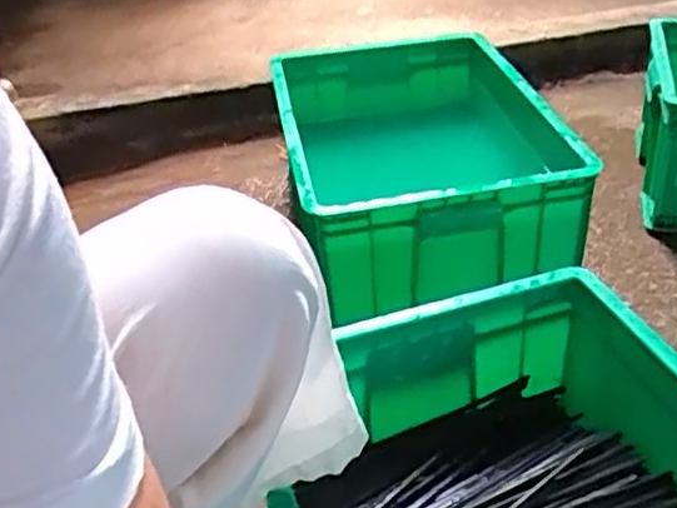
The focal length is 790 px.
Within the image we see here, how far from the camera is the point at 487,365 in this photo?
0.783 m

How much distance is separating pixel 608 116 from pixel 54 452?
143.8cm

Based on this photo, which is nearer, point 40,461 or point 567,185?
point 40,461

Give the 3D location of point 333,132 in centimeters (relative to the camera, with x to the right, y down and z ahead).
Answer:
(-0.8, -20.4, 132.0)

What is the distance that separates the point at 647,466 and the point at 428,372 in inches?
8.26

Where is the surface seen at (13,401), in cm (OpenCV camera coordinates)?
(-8.9, 4.0, 21.7)

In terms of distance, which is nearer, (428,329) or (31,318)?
(31,318)

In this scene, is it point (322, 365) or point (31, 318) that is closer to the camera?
point (31, 318)

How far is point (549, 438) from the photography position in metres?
0.749

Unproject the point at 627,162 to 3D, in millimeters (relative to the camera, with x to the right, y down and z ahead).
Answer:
(514, -163, 1392)

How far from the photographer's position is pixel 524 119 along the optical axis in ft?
3.657

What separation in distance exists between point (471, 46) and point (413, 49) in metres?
0.097

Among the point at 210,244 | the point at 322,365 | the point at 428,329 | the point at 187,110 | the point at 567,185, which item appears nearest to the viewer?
the point at 210,244

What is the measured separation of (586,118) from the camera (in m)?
1.491

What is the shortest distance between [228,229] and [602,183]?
1031mm

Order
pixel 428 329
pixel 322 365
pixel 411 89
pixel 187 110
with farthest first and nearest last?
1. pixel 187 110
2. pixel 411 89
3. pixel 428 329
4. pixel 322 365

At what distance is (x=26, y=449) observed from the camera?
22.0 centimetres

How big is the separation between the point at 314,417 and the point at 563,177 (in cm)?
52.3

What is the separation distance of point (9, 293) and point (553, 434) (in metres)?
0.638

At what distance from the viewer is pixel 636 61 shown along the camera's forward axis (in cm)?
164.4

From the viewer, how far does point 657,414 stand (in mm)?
668

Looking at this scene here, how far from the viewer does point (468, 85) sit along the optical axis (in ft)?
4.093

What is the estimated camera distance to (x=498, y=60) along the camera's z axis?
3.962 ft
